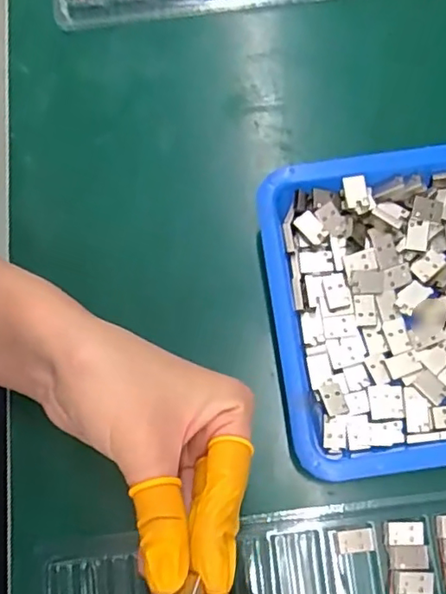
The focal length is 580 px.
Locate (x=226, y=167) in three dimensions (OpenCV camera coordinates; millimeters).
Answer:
(4, -74, 370)

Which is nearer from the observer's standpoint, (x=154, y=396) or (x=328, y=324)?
(x=154, y=396)

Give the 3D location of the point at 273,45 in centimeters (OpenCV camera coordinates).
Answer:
(3.5, -15.4, 39.8)

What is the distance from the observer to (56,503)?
30.2 cm

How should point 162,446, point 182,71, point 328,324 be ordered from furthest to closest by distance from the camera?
point 182,71 > point 328,324 > point 162,446

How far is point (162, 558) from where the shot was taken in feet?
0.642

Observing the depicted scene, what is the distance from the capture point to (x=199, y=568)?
193mm

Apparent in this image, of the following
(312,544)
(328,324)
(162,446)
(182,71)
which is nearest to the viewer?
(162,446)

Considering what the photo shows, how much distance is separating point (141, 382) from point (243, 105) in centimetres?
22.0

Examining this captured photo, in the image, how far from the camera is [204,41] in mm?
401

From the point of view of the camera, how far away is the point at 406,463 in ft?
0.885

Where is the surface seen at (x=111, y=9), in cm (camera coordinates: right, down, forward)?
(-6.7, -17.4, 40.9)

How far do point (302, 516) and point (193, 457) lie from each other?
82mm

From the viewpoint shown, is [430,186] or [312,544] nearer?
[312,544]

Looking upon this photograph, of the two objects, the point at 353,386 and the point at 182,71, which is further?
the point at 182,71

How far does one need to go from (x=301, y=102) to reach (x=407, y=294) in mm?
147

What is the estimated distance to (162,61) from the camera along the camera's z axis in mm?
398

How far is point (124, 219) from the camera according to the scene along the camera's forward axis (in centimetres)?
36.2

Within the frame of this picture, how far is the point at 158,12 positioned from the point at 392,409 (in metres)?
0.291

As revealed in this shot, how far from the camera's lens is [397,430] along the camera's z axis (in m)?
0.294

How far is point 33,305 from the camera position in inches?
10.08

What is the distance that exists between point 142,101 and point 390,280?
187 millimetres

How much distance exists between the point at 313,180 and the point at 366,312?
0.259 ft
